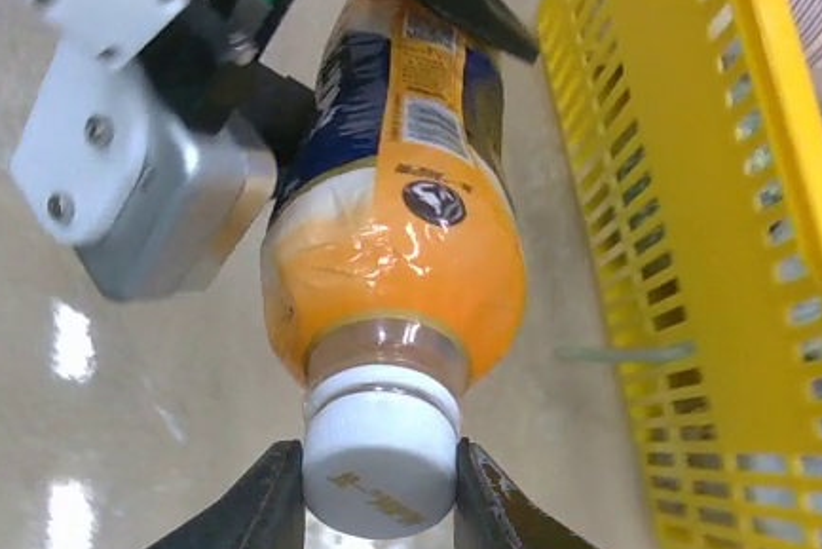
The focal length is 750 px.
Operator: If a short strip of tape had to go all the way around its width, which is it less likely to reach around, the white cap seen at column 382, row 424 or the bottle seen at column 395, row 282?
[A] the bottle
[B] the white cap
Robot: [A]
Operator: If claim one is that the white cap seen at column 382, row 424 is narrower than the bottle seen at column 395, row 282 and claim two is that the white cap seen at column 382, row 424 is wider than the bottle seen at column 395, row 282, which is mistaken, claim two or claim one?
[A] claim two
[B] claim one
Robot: [A]
